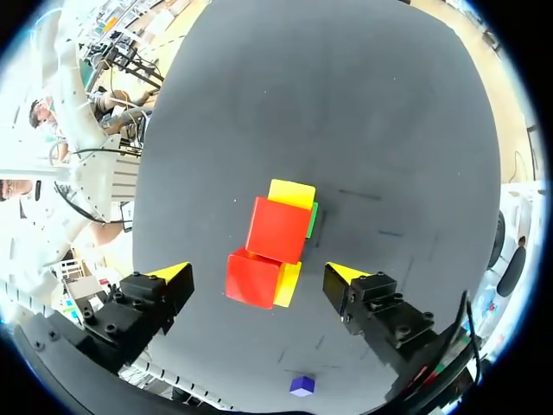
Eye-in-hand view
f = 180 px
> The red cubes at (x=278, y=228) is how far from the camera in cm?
9.2
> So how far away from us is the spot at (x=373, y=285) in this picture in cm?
6.1
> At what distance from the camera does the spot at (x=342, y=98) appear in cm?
18.6
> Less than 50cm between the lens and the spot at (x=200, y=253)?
Yes.
